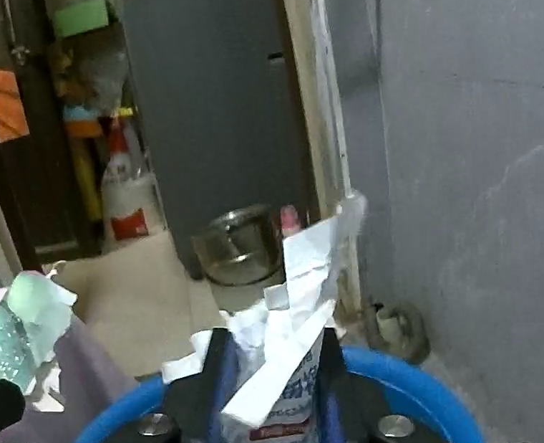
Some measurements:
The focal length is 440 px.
Need depth of the bin seen at (429,394) from the camera.
Its depth is about 26.9 cm.
Please report the distance between the lens and the point at (425,184).
I'd estimate 74.6 cm.
how far is it the point at (457,276) to the crumpled white wrapper seen at (293,358)
That's roughly 68.6 cm.
What's the depth of the point at (404,398) in this frame?
Approximately 28.2 cm.
